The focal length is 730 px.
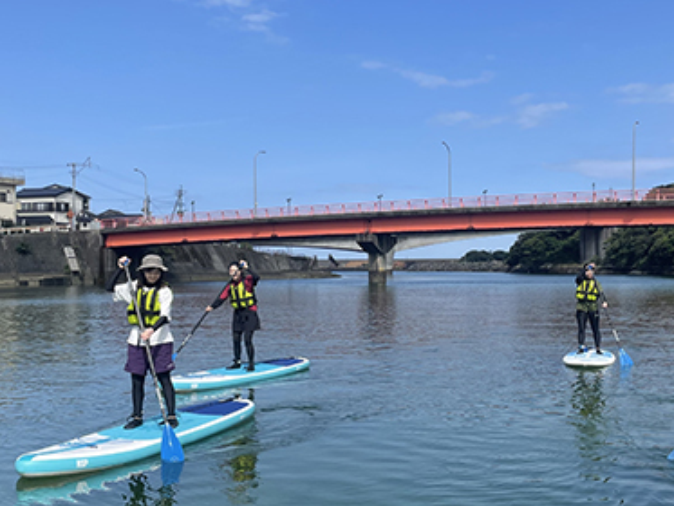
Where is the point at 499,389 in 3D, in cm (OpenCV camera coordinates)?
(333, 279, 1467)

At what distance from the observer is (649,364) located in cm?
1759

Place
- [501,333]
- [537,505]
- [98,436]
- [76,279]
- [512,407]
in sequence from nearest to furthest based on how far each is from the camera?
[537,505]
[98,436]
[512,407]
[501,333]
[76,279]

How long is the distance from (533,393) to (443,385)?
2.00 m

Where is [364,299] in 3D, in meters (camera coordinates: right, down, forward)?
(2.15, 3.58, 56.24)

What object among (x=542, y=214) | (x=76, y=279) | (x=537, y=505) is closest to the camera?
(x=537, y=505)

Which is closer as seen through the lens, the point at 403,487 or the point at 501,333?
the point at 403,487

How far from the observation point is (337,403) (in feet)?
44.7

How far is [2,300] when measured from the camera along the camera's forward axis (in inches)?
1939

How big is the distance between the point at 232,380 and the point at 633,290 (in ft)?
175

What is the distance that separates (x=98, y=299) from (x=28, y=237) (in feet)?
99.8

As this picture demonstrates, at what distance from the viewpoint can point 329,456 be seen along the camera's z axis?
994 centimetres

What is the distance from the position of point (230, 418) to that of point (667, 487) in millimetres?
6660

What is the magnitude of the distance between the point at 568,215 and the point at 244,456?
5920cm

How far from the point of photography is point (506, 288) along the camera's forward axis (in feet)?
251

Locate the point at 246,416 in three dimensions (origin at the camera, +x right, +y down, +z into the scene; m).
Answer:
(-1.50, 2.75, 12.35)

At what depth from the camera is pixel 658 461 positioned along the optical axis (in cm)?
908

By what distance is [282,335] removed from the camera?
27.8 meters

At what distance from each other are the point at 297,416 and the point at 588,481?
18.4 feet

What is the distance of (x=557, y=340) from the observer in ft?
78.2

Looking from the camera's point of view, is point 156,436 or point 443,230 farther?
point 443,230

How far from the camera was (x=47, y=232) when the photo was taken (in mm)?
79985

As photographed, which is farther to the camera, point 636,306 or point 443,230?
point 443,230
